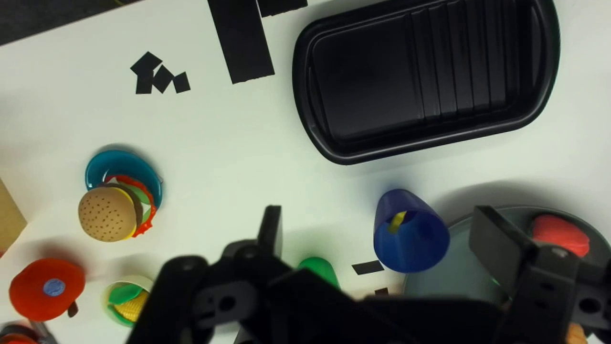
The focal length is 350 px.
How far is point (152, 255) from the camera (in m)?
0.49
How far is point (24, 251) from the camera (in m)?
0.50
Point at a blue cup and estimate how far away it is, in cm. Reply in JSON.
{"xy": [410, 234], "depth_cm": 41.5}
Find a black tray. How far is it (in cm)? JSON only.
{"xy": [423, 74], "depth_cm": 37.2}
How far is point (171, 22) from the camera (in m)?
0.38
